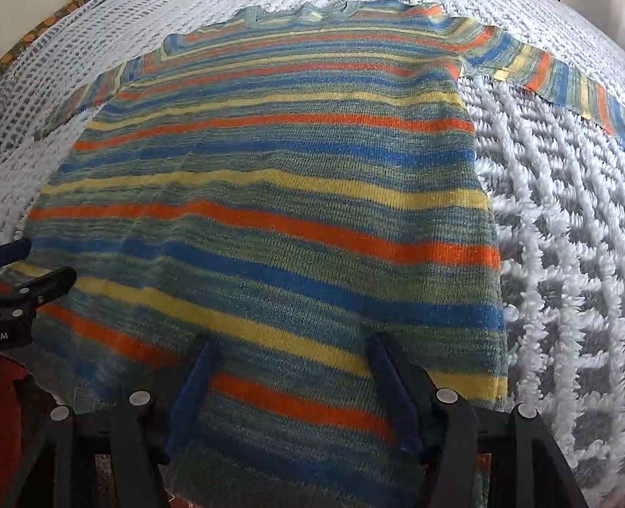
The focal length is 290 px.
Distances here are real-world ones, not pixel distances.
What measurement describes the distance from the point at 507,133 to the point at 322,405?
0.206 metres

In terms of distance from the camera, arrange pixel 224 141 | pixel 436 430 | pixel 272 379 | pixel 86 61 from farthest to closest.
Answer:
pixel 86 61, pixel 224 141, pixel 272 379, pixel 436 430

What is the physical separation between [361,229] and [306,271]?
0.032 m

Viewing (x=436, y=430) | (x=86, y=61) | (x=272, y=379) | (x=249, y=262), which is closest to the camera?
(x=436, y=430)

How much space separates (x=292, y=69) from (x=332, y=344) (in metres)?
0.229

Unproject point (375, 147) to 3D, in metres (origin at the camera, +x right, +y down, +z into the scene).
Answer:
(0.037, -0.061, 0.158)

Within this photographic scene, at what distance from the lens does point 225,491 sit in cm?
8.2

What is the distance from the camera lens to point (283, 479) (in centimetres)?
8.3

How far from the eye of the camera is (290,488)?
8.1 centimetres

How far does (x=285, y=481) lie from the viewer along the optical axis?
82 mm

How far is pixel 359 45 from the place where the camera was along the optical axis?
0.774 feet

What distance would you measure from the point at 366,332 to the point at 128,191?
182mm

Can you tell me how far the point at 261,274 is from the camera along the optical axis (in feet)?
0.414

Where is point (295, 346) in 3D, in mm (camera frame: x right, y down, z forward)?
(-6, 35, 108)

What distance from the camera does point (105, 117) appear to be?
24.3cm

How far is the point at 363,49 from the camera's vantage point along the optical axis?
0.230m

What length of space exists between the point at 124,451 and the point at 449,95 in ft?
0.796

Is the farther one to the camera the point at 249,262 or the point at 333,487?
the point at 249,262

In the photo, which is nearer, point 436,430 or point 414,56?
point 436,430

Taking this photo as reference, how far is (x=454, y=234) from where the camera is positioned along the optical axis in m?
0.122

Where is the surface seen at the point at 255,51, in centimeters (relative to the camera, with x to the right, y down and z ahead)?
(-5.7, -22.2, 26.0)

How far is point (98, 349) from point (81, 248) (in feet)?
0.266

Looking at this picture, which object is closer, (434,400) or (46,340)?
(434,400)
